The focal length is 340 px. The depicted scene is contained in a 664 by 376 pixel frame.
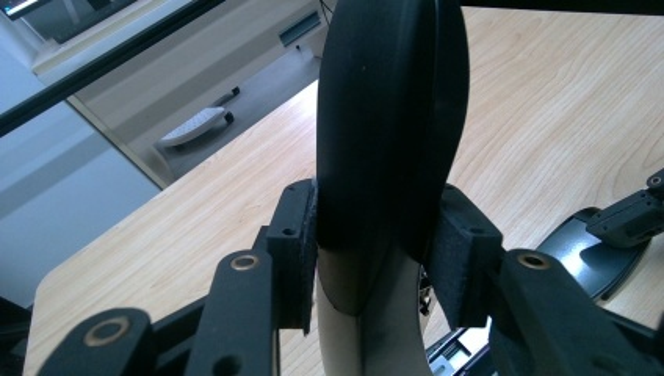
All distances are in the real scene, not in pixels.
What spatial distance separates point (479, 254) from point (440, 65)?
4.1 cm

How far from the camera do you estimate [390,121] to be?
0.239ft

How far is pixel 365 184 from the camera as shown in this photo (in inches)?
3.15

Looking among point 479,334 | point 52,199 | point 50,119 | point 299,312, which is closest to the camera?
point 299,312

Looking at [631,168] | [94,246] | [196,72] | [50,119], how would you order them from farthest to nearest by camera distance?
[196,72], [50,119], [94,246], [631,168]

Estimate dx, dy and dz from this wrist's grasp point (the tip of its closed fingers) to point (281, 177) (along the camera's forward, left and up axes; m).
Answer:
(0.333, 0.077, 0.021)

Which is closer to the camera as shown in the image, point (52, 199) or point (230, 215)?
point (230, 215)

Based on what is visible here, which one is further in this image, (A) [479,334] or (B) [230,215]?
(B) [230,215]

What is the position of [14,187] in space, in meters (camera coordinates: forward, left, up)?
(1.126, 1.060, 0.002)

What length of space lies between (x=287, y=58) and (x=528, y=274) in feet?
7.81

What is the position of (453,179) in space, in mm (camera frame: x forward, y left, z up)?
(341, -121, 8)

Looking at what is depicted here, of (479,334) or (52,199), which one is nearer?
(479,334)

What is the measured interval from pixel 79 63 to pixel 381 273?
4.517 feet

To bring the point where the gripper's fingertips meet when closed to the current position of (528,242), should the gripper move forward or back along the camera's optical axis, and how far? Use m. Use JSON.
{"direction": "forward", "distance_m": 0.156}

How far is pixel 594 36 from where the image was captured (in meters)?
0.40

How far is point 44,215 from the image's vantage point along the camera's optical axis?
1.21 meters

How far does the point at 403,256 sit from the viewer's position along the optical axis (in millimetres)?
85

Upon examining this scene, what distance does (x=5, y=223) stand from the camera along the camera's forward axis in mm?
1147

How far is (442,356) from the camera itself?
201 mm

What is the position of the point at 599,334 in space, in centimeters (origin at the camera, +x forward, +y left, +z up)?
(5.1, -4.0, -2.2)

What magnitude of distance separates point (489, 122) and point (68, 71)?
4.251ft

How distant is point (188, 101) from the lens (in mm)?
1449

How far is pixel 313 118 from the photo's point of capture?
1.698 feet

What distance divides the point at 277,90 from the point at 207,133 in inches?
18.91

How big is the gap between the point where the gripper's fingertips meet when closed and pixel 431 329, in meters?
0.18

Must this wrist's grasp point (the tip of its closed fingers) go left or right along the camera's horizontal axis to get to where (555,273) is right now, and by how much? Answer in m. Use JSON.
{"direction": "right", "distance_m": 0.034}

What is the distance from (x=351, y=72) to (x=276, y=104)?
1.87m
